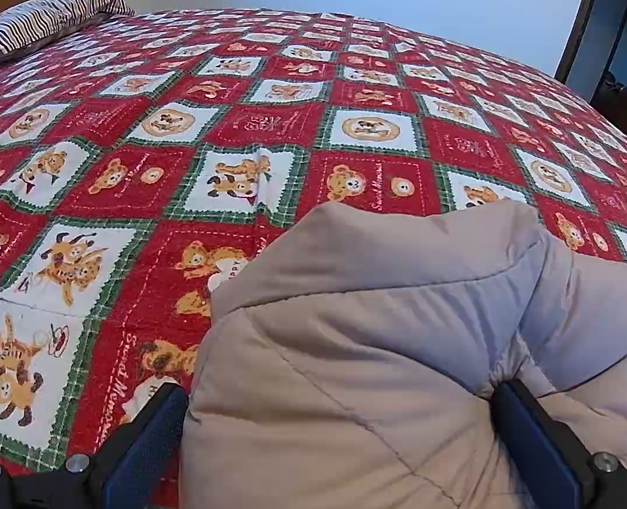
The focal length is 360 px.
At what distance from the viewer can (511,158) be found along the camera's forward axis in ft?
1.055

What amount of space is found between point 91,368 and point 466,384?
158mm

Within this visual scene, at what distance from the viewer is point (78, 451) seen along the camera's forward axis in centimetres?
11.3

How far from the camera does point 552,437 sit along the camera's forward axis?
0.065 m

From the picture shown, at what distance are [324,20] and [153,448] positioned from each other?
1.080 metres

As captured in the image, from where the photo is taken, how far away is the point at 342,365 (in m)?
0.085

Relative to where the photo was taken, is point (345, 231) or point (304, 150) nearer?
point (345, 231)

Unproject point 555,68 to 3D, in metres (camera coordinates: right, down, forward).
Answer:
(1.440, -1.183, 1.640)

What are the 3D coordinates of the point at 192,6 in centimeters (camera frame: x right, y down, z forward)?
(-69.7, -139.4, 159.9)

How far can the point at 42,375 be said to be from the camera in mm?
133

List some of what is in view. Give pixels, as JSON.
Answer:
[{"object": "striped pillow", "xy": [42, 19]}]

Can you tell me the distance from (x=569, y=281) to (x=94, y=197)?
283 mm

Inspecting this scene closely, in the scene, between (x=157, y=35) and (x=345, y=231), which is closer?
(x=345, y=231)

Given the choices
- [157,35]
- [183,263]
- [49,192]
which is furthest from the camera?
[157,35]

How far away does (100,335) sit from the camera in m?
0.154

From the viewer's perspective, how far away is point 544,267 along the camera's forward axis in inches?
3.91

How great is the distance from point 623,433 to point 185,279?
205mm

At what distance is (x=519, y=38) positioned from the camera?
5.162ft
